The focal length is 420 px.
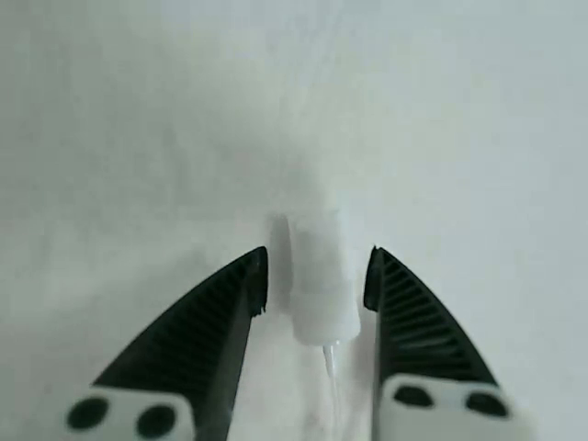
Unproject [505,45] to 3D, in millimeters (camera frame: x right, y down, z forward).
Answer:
(96, -75, 186)

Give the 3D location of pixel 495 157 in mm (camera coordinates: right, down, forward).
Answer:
(93, -25, 188)

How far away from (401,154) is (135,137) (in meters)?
0.106

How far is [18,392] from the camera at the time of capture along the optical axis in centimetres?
14.8

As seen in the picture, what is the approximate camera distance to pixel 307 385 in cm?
17.5

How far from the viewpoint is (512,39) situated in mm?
187

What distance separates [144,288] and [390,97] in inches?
4.85

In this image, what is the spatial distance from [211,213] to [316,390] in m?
0.087

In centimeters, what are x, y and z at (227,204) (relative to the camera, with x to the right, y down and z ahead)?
(-2.4, -0.4, 16.0)

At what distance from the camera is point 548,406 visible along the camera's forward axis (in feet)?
0.700

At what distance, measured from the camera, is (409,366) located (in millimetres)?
88

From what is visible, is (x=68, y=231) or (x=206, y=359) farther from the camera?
(x=68, y=231)

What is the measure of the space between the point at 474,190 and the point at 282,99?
95 mm

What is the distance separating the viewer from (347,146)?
0.557 feet

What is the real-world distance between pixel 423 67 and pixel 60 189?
149 mm

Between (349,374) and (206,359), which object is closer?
(206,359)

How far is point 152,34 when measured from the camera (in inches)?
5.87

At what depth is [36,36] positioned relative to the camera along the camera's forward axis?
14.1 cm

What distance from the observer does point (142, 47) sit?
149 mm

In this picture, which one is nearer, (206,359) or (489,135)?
(206,359)

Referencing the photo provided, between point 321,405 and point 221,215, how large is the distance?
0.299 ft
